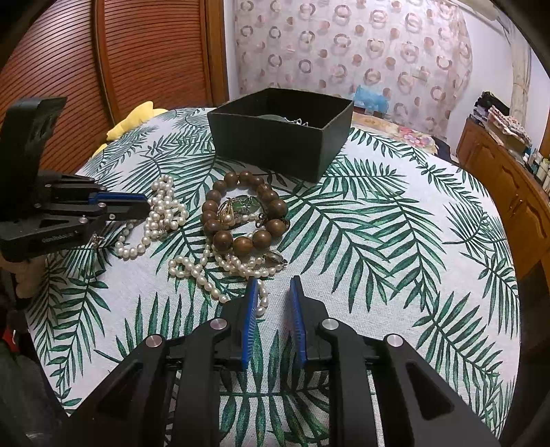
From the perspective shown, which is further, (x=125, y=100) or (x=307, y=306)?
(x=125, y=100)

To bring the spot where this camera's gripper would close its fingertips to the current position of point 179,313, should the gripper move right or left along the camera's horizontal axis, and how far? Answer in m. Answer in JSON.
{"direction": "left", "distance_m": 0.062}

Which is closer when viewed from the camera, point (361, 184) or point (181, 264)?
point (181, 264)

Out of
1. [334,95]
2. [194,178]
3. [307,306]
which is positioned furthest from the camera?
[334,95]

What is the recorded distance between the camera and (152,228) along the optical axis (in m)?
0.159

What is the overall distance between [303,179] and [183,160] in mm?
152

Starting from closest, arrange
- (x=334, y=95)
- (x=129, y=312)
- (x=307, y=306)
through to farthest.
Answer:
(x=307, y=306)
(x=129, y=312)
(x=334, y=95)

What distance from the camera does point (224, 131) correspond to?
0.199 meters

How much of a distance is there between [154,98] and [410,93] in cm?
197.9

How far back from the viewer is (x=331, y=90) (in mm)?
1635

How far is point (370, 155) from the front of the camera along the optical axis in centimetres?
23.3

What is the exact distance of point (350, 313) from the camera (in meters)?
0.117

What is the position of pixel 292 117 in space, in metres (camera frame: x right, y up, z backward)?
(0.026, 0.163, -0.268)

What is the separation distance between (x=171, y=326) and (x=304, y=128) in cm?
17.5

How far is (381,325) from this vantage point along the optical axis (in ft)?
0.359

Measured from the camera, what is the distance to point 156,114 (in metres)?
0.601

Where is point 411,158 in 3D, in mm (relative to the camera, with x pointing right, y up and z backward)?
(191, 102, -236)

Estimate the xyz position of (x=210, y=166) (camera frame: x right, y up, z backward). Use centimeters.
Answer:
(-7.1, 7.3, -22.2)

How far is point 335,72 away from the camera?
1.487 metres

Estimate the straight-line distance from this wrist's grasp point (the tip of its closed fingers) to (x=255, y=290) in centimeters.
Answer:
2.2

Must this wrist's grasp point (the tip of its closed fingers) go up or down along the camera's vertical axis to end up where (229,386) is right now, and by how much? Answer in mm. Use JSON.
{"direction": "down", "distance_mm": 48}

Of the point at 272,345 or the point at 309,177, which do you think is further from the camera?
the point at 309,177

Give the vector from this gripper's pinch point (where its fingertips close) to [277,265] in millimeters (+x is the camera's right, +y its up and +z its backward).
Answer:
(1, 14, -10)

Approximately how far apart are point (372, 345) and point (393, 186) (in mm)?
178

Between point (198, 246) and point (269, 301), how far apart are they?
6.9cm

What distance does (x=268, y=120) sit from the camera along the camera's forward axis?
166mm

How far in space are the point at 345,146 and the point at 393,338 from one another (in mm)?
242
